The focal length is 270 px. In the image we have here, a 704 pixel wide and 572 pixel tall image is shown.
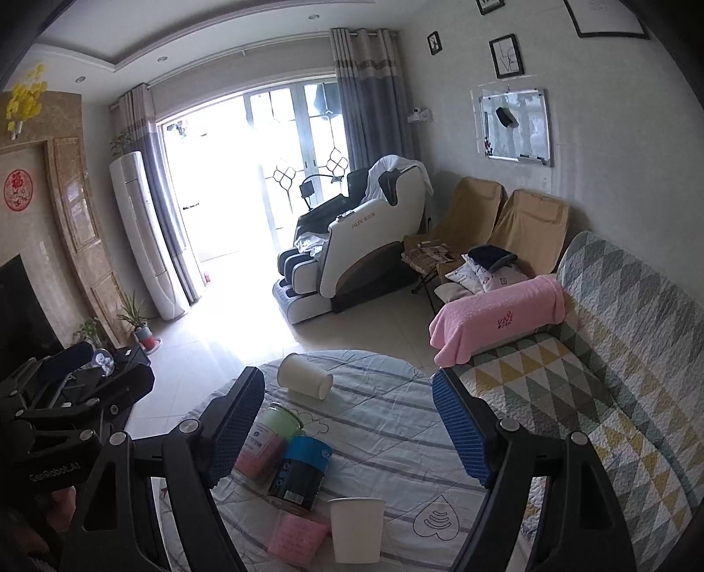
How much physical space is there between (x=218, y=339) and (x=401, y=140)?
8.316 ft

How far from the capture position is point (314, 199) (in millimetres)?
2260

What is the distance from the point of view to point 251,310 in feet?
7.602

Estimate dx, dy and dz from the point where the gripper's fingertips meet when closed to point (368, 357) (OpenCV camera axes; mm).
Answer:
(45, 82, 437)

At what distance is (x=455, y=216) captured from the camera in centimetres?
188.2

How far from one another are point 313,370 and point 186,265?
8.751ft

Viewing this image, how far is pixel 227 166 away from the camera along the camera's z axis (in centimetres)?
284.2

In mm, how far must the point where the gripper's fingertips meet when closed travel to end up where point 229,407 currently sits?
61

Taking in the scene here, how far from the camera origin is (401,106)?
2.186m

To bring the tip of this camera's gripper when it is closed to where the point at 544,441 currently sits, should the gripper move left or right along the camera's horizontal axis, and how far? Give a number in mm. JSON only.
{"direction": "right", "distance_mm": 66}

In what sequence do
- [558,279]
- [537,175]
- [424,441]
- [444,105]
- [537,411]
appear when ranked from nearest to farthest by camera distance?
[424,441] → [537,411] → [558,279] → [537,175] → [444,105]

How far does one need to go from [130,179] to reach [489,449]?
283.8cm

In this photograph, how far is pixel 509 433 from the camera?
0.070 m

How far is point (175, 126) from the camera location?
234.4 cm

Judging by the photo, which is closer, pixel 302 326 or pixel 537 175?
pixel 537 175

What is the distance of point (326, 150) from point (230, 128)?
1.305 metres

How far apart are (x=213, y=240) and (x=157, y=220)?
1.116m

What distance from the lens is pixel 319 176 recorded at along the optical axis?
222.2 centimetres

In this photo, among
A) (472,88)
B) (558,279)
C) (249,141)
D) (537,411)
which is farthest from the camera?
(249,141)

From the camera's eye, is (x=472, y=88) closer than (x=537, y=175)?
No

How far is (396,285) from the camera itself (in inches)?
87.18

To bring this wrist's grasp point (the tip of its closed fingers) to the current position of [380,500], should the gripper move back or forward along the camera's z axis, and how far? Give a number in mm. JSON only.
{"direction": "forward", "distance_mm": 132}

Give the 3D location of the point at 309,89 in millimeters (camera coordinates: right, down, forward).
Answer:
(-391, -2234, 2201)

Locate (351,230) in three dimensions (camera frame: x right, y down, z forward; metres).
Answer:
(0.028, -0.472, 1.751)

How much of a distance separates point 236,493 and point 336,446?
0.613 ft

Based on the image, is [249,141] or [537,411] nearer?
[537,411]

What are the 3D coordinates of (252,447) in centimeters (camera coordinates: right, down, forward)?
(-13.9, 21.4, 34.1)
